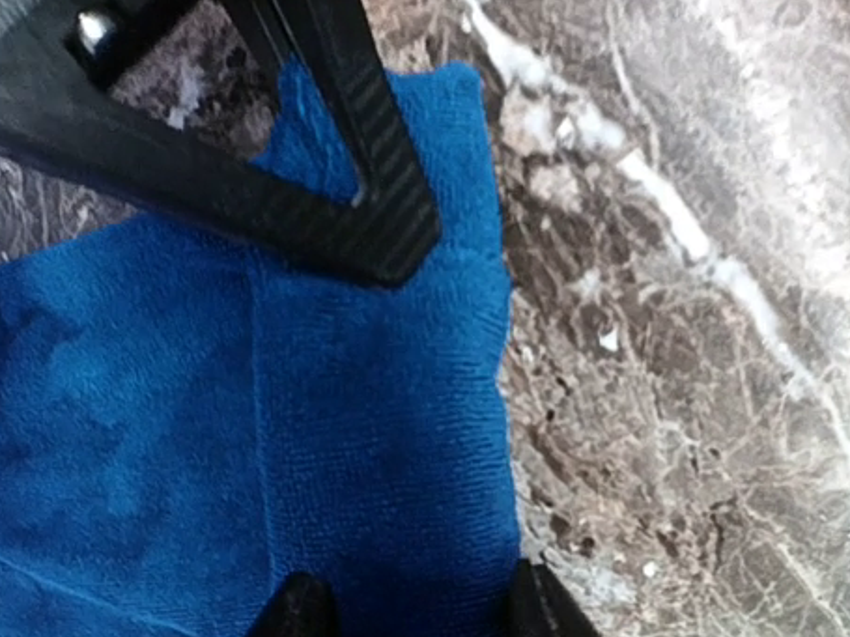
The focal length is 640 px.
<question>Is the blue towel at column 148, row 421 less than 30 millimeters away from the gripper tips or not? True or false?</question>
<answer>false</answer>
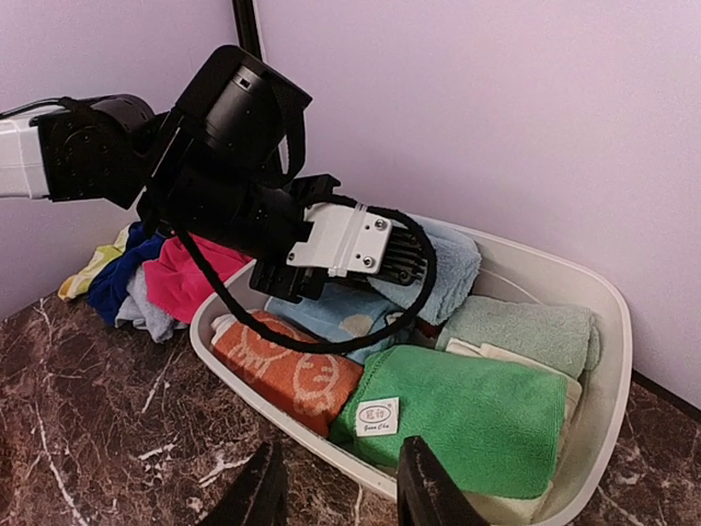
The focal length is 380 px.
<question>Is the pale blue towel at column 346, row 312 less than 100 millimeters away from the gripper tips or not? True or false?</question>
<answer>false</answer>
